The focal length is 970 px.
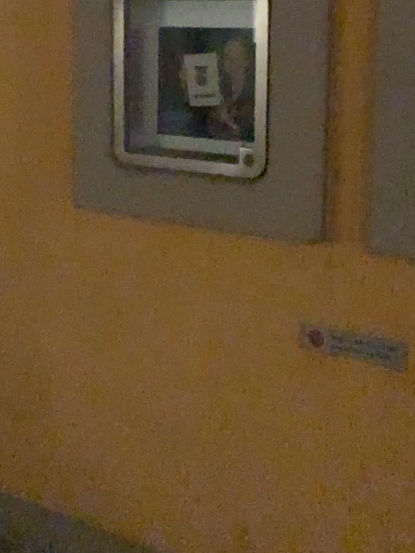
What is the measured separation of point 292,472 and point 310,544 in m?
0.17

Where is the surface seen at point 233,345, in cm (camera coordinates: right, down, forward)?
(6, 16, 236)

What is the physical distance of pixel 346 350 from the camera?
86.4 inches

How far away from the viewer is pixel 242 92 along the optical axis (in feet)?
7.34

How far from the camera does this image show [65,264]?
2607 millimetres

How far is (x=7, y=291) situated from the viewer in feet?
9.01

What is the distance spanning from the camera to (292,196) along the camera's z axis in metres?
2.13

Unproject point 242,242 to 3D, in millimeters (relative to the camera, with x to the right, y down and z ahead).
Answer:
(81, -81, 2270)

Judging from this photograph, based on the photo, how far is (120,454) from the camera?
8.65 ft

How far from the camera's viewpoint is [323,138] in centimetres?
209

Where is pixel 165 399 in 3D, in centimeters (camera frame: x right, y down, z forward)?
(-11, 31, 251)

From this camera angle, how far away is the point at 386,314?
2120 millimetres

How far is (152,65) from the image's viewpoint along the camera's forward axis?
2.35 metres
